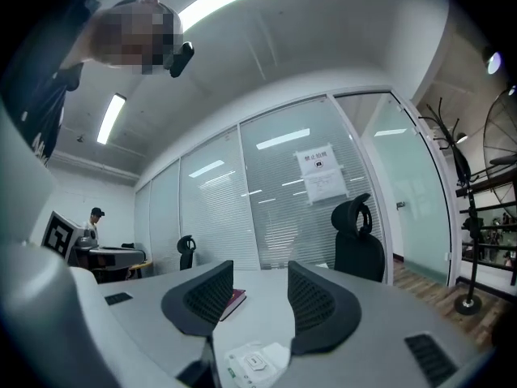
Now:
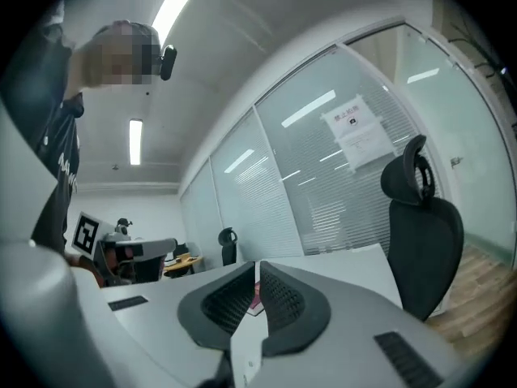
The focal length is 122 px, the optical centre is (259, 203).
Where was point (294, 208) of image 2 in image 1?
[255, 225]
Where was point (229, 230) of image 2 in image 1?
[189, 238]
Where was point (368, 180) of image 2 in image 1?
[321, 212]
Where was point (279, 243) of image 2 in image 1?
[237, 256]
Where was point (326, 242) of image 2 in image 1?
[280, 259]
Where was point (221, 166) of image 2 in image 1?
[188, 170]
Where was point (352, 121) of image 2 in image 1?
[318, 164]
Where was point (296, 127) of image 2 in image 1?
[269, 151]
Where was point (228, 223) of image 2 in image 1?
[185, 228]
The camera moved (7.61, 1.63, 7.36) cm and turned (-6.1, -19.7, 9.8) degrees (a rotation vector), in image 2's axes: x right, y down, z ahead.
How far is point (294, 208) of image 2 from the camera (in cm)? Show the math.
In image 1: (255, 225)
Lens distortion: small
Without the rotation = (255, 225) rotated by (6.1, 19.7, -9.8) degrees = (301, 209)
Parallax in x = 301 − 294 = 7 px, too small to triangulate
Depth ≈ 96.9 cm
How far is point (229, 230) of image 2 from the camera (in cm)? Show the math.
In image 1: (189, 238)
Lens distortion: too large to triangulate
Depth ≈ 124.2 cm
